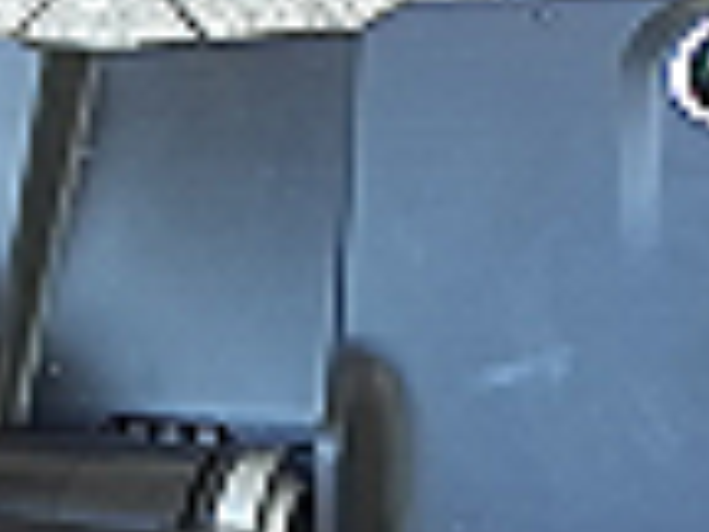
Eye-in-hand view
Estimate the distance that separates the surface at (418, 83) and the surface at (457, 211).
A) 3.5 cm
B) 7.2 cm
B
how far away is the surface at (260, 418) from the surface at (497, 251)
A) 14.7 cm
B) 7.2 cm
A
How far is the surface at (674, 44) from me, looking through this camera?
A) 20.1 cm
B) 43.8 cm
B
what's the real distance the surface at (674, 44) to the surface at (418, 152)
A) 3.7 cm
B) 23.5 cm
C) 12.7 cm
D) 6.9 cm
C
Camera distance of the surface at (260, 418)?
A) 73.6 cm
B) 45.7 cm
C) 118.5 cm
B
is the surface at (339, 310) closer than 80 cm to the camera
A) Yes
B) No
A
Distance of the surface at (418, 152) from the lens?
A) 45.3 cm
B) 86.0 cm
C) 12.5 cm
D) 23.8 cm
A
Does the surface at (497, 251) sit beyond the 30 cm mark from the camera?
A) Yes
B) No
A
